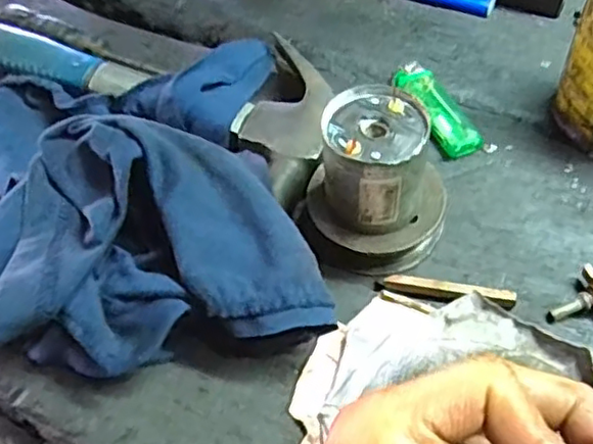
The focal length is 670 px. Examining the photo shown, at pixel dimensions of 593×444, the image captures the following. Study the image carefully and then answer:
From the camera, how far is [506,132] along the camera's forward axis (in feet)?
1.326

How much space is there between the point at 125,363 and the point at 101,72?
20.9cm

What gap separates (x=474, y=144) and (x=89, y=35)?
267mm

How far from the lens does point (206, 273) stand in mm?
297

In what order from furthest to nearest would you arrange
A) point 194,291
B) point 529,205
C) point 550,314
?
point 529,205, point 550,314, point 194,291

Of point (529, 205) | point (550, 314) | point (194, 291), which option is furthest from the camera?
point (529, 205)

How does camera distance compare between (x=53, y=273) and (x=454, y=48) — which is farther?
(x=454, y=48)

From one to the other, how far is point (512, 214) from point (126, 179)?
0.206 metres

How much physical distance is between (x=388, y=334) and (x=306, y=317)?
0.158 feet

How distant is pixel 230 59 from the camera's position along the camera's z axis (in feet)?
1.347

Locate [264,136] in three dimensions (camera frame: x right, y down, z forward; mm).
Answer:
(-18, -49, 379)

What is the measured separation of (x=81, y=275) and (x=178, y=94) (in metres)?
0.137

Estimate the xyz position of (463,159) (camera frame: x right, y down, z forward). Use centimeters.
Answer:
(9.9, -3.7, 38.9)

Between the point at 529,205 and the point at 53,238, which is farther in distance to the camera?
the point at 529,205

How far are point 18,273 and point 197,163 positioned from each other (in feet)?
0.302

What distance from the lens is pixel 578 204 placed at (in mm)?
365

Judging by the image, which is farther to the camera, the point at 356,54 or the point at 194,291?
the point at 356,54

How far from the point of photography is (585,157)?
0.389 metres

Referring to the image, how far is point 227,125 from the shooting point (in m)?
0.390

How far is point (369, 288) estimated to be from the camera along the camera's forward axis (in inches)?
13.47

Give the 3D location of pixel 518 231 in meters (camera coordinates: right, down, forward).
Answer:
(0.120, 0.005, 0.359)

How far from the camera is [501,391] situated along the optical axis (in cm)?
20.9

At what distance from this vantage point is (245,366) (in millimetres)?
323
